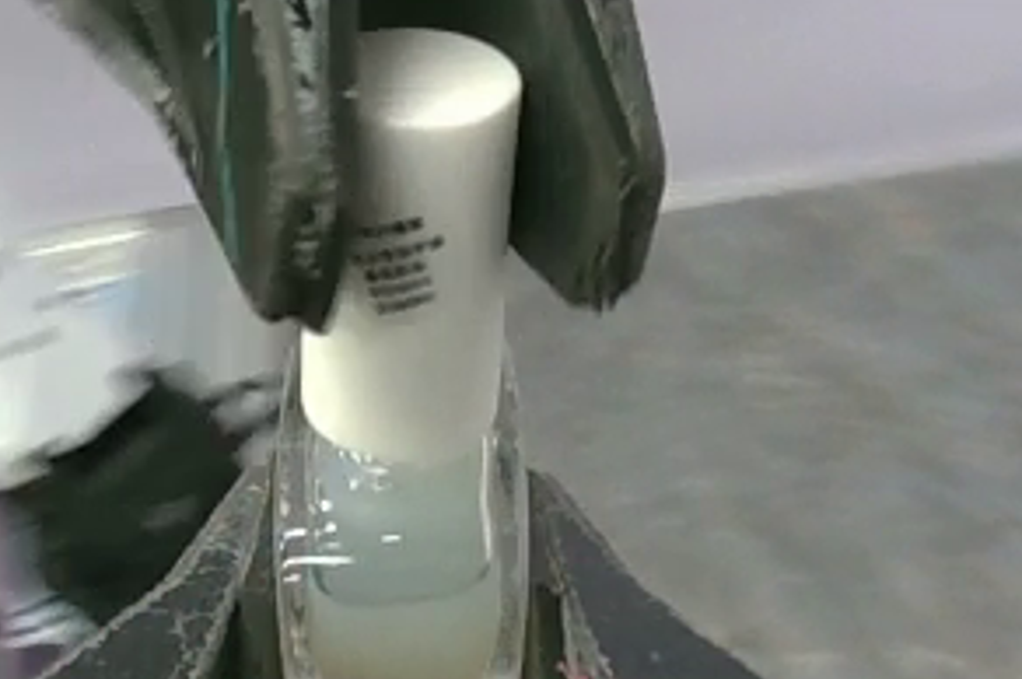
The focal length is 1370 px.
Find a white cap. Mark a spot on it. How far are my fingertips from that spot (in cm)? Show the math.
Where the fingertips would meet: at (410, 505), depth ≈ 14.9 cm
White cap: at (407, 362), depth ≈ 10.5 cm
Forward = object depth − fingertip depth = 10.5 − 14.9 = -4.4 cm
Right of the fingertips ≈ 0.0 cm
Down from the fingertips ≈ -1.7 cm
Total distance = √(forward² + right² + down²) = √((-4.4)² + 0.0² + (-1.7)²) = 4.7 cm
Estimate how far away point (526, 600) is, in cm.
12.1
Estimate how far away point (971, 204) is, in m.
0.725
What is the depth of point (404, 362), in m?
0.105
